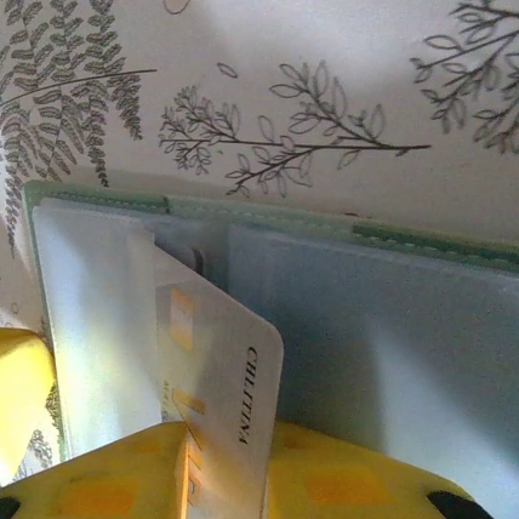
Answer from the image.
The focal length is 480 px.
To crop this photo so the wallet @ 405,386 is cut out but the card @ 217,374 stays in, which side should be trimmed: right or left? Right
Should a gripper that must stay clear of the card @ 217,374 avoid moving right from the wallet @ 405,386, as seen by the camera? No
